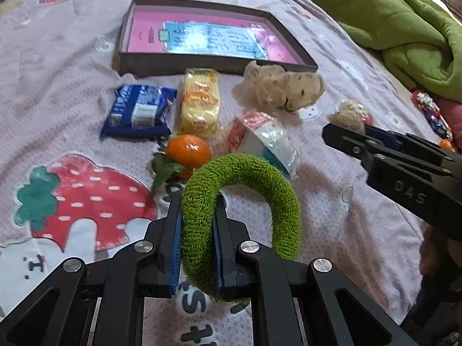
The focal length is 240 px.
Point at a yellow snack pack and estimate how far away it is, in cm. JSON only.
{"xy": [199, 117], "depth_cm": 22.2}
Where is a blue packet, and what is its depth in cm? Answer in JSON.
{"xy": [136, 115], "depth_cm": 21.6}
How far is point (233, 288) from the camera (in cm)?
6.6
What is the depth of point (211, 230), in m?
0.098
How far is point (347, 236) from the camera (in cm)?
17.6
